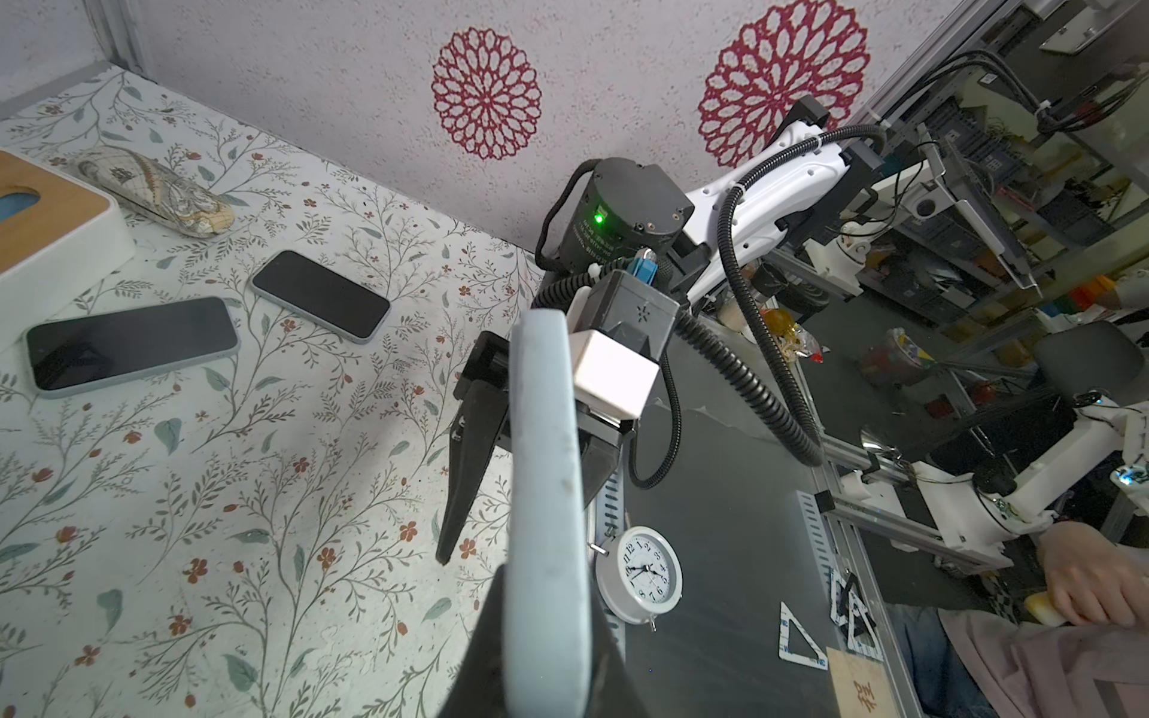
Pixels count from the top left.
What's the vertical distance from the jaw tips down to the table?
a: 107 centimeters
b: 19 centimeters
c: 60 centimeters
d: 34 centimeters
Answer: d: 34 centimeters
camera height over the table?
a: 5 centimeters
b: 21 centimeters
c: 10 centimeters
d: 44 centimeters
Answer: d: 44 centimeters
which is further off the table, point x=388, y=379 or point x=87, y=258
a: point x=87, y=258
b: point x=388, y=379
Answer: a: point x=87, y=258
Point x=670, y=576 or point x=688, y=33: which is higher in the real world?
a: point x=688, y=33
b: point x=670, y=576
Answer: a: point x=688, y=33
